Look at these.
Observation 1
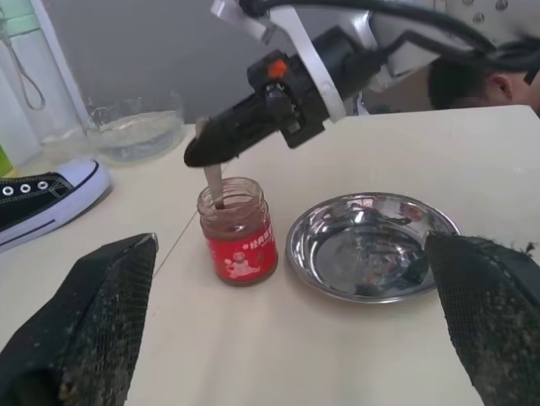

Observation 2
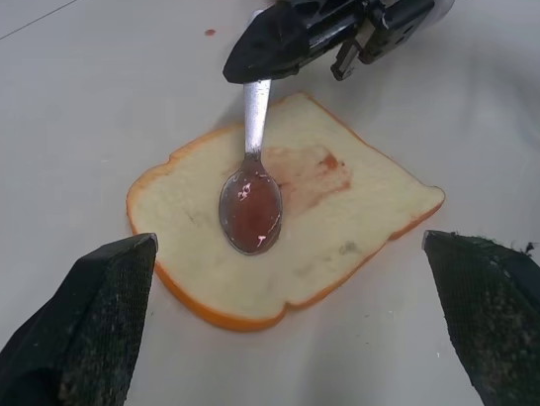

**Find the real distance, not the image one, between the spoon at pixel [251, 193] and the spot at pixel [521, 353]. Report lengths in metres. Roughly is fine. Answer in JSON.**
{"result_m": 0.13}

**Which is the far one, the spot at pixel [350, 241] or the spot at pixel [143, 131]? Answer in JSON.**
{"result": "spot at pixel [143, 131]"}

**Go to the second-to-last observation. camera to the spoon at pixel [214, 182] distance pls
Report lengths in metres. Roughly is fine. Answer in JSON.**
{"result_m": 0.31}

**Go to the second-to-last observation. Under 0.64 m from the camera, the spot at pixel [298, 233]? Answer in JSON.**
{"result": true}

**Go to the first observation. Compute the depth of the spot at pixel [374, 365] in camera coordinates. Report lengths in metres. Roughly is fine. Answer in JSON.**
{"result_m": 0.26}

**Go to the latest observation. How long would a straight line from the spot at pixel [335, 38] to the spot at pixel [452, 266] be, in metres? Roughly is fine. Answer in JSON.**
{"result_m": 0.14}

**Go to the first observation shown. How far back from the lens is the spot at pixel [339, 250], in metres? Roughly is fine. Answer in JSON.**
{"result_m": 0.35}

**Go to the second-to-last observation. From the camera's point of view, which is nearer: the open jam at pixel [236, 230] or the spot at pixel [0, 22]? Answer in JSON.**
{"result": "open jam at pixel [236, 230]"}

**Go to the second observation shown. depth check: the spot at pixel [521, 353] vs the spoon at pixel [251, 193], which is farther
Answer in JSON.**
{"result": "spoon at pixel [251, 193]"}

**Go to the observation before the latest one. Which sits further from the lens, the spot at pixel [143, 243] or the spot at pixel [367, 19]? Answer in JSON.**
{"result": "spot at pixel [367, 19]"}

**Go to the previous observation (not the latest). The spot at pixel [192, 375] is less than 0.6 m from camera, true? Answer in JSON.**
{"result": true}

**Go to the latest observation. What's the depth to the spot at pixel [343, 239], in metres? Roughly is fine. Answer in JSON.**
{"result_m": 0.18}

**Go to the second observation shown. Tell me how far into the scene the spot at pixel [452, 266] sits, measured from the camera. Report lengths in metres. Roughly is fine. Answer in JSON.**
{"result_m": 0.09}

